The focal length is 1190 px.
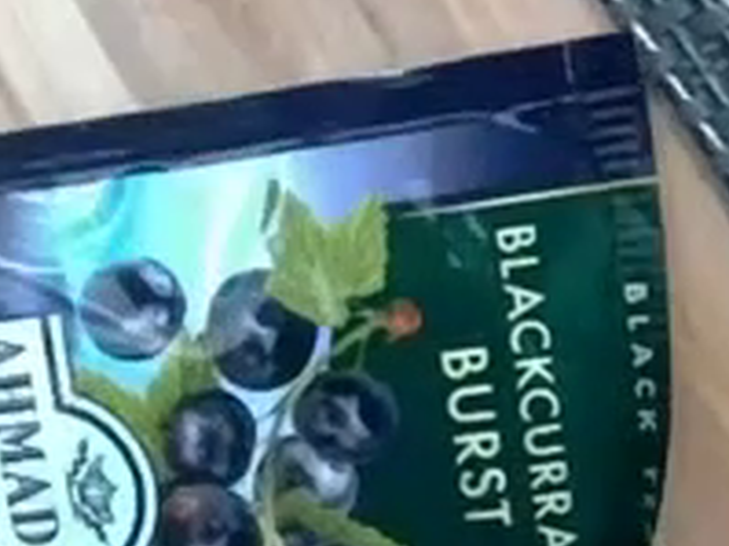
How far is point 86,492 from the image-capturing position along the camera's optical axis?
4.12 inches

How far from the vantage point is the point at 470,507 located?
9.6 cm

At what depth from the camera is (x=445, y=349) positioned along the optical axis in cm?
9.6

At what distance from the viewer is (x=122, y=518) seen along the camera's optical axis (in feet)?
0.341

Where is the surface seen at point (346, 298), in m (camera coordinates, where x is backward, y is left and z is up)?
(-0.098, 0.001, -0.002)

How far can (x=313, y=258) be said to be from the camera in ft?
0.323

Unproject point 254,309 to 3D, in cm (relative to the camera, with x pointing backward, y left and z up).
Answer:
(-10.0, 0.9, -0.3)

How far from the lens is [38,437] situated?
0.346 ft

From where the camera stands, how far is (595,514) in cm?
9.3

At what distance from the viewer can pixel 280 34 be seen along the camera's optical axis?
0.096 meters

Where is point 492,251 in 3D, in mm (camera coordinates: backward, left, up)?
(-95, -10, 2)

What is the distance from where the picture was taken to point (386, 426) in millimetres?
98
